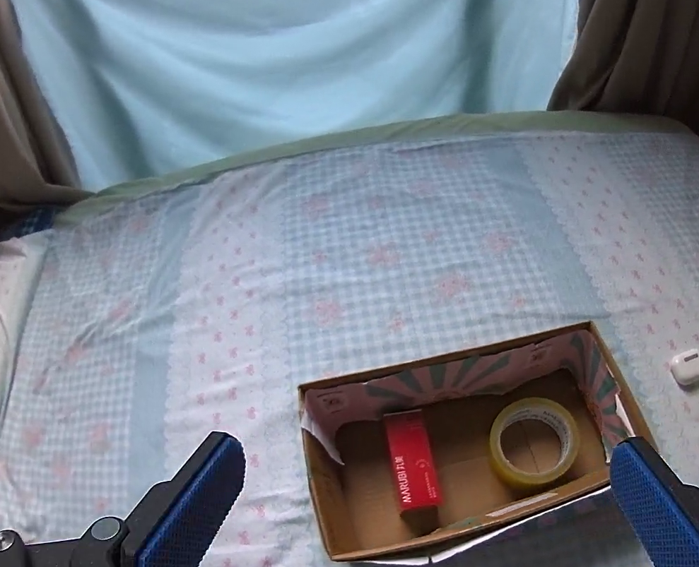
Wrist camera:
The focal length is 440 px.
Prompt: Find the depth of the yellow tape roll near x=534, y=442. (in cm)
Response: I'd estimate 42.6 cm.

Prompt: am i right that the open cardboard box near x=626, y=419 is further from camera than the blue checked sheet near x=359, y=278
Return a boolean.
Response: False

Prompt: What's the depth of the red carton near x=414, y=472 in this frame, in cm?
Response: Somewhere near 39.6 cm.

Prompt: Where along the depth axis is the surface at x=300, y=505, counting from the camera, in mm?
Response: It's about 431 mm away.

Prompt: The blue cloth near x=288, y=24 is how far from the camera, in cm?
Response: It's about 84.1 cm away.

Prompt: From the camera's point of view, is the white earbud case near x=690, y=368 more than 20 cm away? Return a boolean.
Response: True

